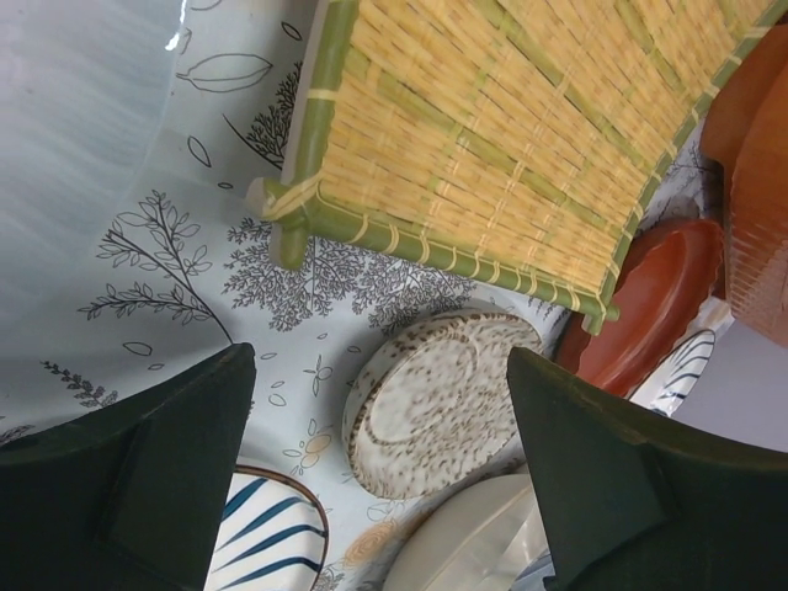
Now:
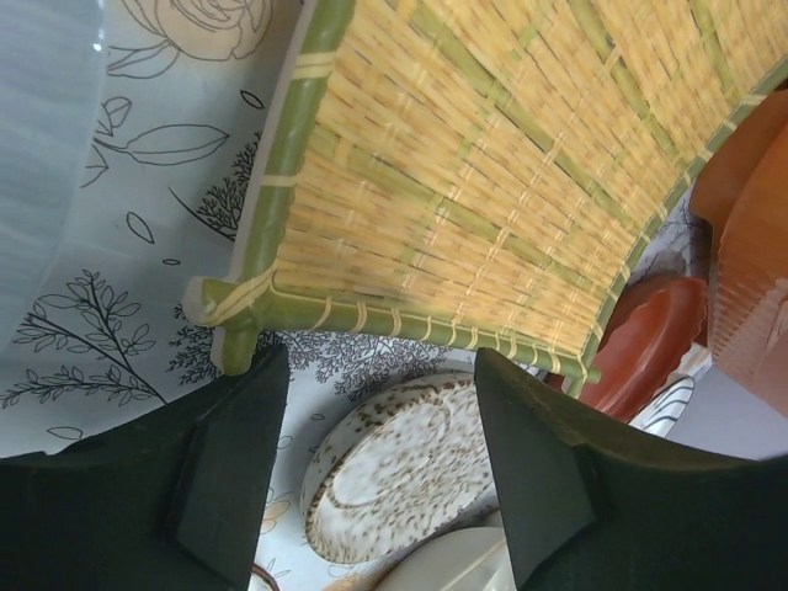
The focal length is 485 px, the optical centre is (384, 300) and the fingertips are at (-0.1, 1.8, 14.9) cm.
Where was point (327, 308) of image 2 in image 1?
[364, 224]
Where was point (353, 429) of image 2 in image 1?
[389, 354]
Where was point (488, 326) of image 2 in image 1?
[509, 261]
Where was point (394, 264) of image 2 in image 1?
[421, 190]
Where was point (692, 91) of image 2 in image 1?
[695, 25]
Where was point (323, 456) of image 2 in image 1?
[362, 381]
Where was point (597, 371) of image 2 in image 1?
[616, 309]
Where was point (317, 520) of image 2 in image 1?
[357, 451]
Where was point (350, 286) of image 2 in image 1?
[383, 207]
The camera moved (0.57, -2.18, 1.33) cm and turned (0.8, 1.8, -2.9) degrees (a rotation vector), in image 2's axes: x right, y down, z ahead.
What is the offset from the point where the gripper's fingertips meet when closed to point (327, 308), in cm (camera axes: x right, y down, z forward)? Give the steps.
In image 1: (364, 224)
Lens distortion: small
Corrected for the turn = (364, 224) rotated by (-0.8, -1.8, 2.9) degrees = (352, 230)
Shift in y = 230 - 308 = -78 px
Pixels from centre = 230 - 300 = -70 px
Depth = (focal length · move down - pixels from centre · move ahead) / shift = (485 · (-2.18) - (-70) · 1.33) / (-78) = (-1057.3 - (-93.1)) / (-78) = -964.2 / (-78) = 12.4 cm
Right of the camera = (x - centre x) · depth / focal length = (327 - 384) · 12.4 / 485 = -1.5 cm
Down from the camera = (y - centre y) · depth / focal length = (308 - 300) · 12.4 / 485 = 0.2 cm
From the fingertips = (right, down, depth) - fingertips = (-1.5, 0.2, 12.4) - (-0.1, 1.8, 14.9) = (-1.4, -1.6, -2.5) cm
Between the fingers? no
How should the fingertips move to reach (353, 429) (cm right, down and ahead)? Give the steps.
In image 1: (389, 354)
Lens distortion: small
Corrected for the turn = (389, 354) rotated by (-0.8, -1.8, 2.9) degrees = (371, 361)
Shift in y = 361 - 429 = -68 px
Pixels from centre = 361 - 300 = 61 px
Depth = (focal length · move down - pixels from centre · move ahead) / shift = (485 · (-2.18) - 61 · 1.33) / (-68) = (-1057.3 - 81.13) / (-68) = -1138.43 / (-68) = 16.7 cm
Right of the camera = (x - centre x) · depth / focal length = (353 - 384) · 16.7 / 485 = -1.1 cm
Down from the camera = (y - centre y) · depth / focal length = (429 - 300) · 16.7 / 485 = 4.4 cm
From the fingertips = (right, down, depth) - fingertips = (-1.1, 4.4, 16.7) - (-0.1, 1.8, 14.9) = (-1.0, 2.6, 1.8) cm
Between the fingers? no
